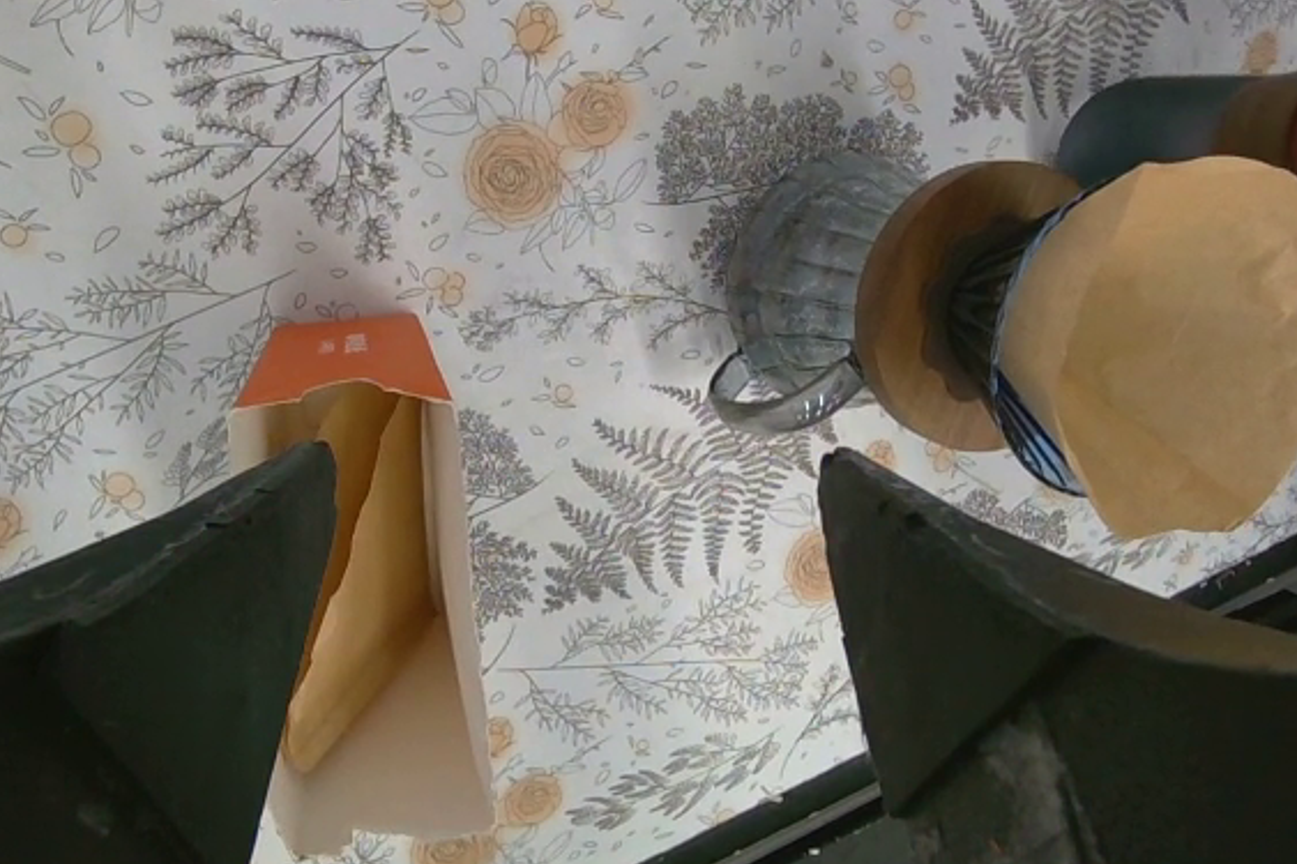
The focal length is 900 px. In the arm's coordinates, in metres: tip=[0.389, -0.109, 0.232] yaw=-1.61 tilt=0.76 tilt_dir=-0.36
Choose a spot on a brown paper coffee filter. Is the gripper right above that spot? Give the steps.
Brown paper coffee filter: at (1162, 316)
Spot straight below the gripper: (420, 314)
Gap right in the image ≈ 0.208 m
Gap up in the image ≈ 0.011 m
Image right, in the arm's axes = (cos(yaw), sin(yaw)) = (cos(-1.61), sin(-1.61)) = (-0.039, -0.999)
Image up, in the arm's axes = (-sin(yaw), cos(yaw)) = (0.999, -0.039)
Move = gap right × image right + gap up × image up = 0.208 × (-0.039, -0.999) + 0.011 × (0.999, -0.039) = (0.003, -0.208) m
Goal = tip + move = (0.389, -0.109) + (0.003, -0.208) = (0.392, -0.317) m
Length of the move = √(0.003² + (-0.208)²) = 0.208 m
Lined up (within 0.02 m)? 0.208 ≥ 0.02, so no
